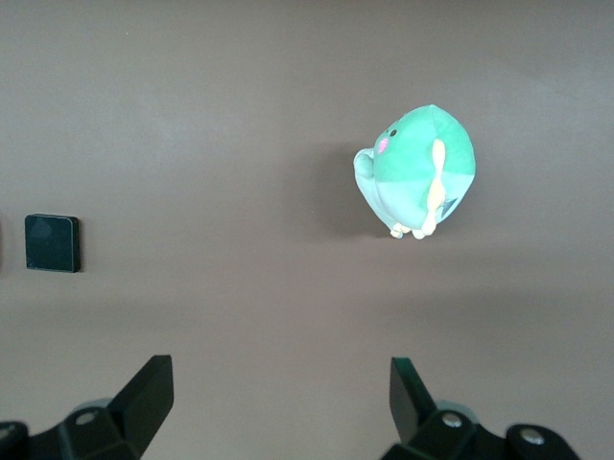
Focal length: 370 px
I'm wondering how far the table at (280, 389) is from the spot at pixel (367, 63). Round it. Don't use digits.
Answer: Fifty-one centimetres
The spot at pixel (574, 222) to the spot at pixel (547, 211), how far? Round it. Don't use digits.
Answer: Four centimetres
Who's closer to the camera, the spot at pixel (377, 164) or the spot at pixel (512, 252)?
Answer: The spot at pixel (377, 164)
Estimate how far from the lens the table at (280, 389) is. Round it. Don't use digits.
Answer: Fifty-nine centimetres
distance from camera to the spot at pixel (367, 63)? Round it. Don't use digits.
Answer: Fifty-two centimetres
